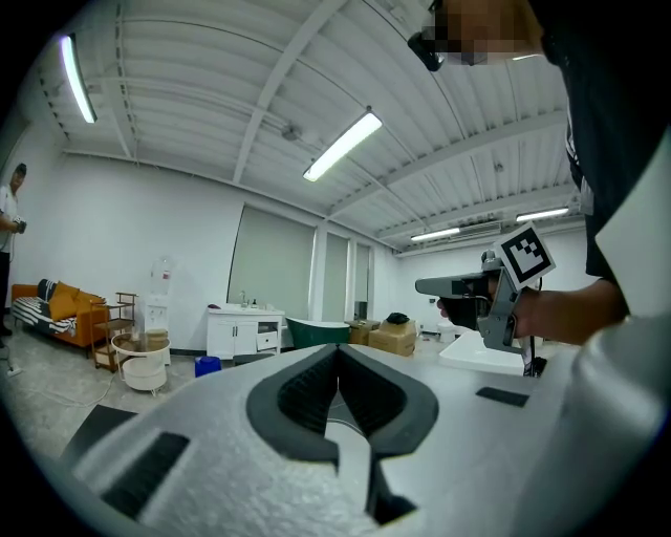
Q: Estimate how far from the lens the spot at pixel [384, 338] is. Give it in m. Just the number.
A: 2.58
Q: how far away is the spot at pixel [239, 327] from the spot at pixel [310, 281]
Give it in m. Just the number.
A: 1.75
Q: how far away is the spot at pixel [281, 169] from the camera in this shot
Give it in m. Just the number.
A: 2.21
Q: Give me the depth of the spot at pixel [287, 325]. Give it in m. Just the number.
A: 2.65
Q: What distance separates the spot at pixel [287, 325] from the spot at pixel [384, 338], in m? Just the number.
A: 1.71
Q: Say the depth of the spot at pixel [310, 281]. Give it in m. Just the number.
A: 3.32
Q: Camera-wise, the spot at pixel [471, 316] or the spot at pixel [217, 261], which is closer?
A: spot at pixel [471, 316]
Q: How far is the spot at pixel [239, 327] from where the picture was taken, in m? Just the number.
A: 1.80
